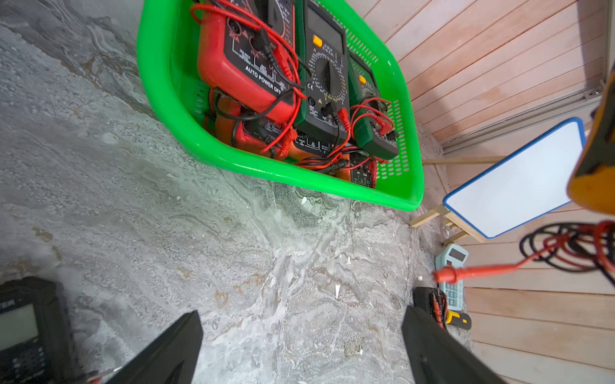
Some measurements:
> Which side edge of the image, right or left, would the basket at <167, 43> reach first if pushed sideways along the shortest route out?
left
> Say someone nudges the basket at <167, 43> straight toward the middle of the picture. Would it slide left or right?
right
